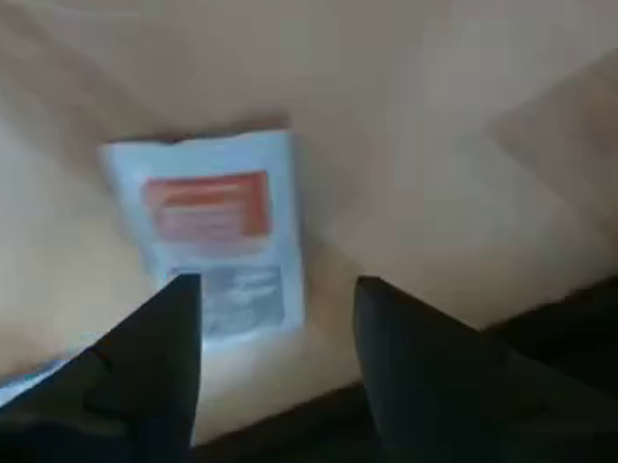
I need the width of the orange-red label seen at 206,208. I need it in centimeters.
1.8 cm
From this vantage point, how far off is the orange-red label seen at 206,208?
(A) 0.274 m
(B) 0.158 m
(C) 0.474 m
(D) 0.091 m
D
